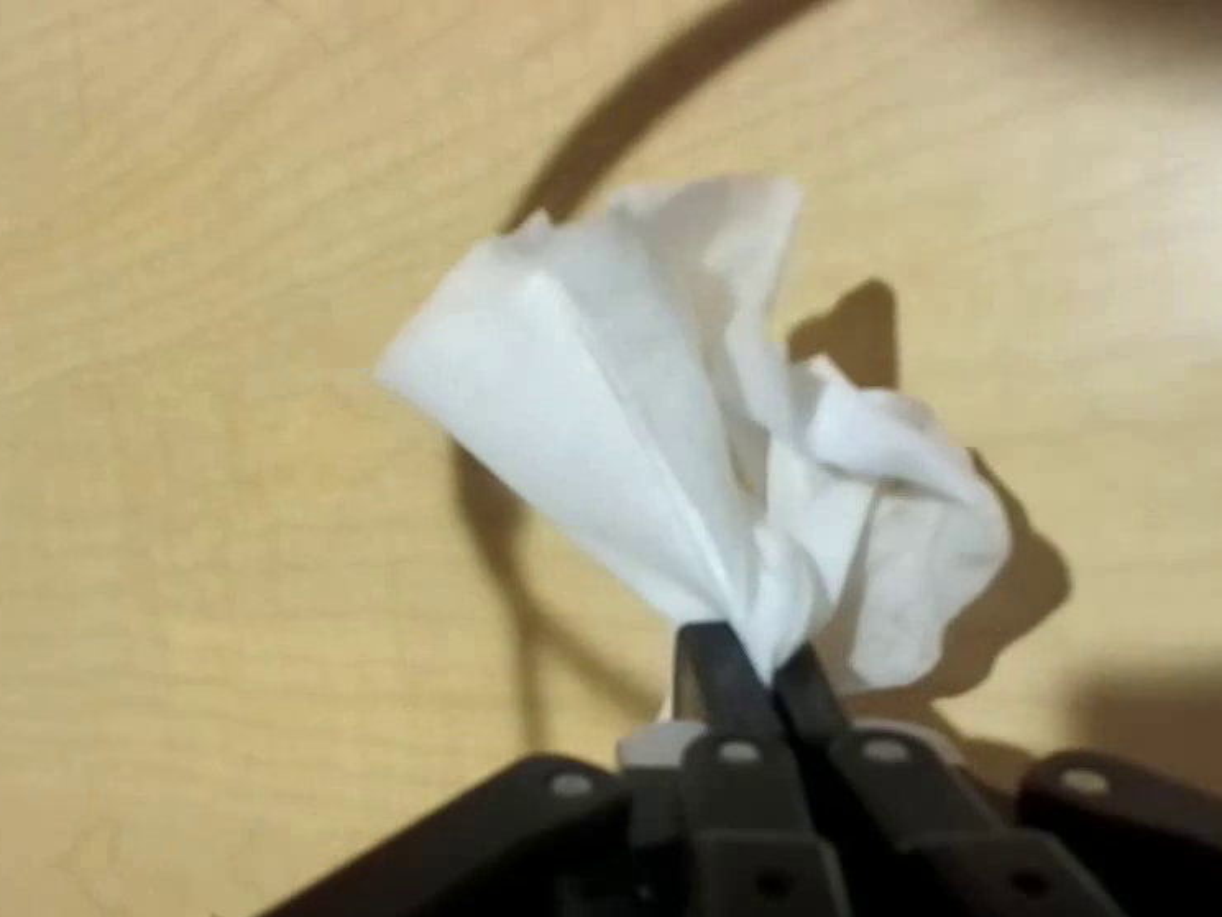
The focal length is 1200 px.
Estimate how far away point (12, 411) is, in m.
0.33
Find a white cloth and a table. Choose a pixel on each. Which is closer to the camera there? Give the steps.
White cloth: at (595, 387), depth: about 15.4 cm
Table: at (51, 541), depth: about 33.0 cm
Comparison: 15.4 < 33.0
Answer: white cloth
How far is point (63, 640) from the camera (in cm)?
33.3
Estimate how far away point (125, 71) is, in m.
0.29
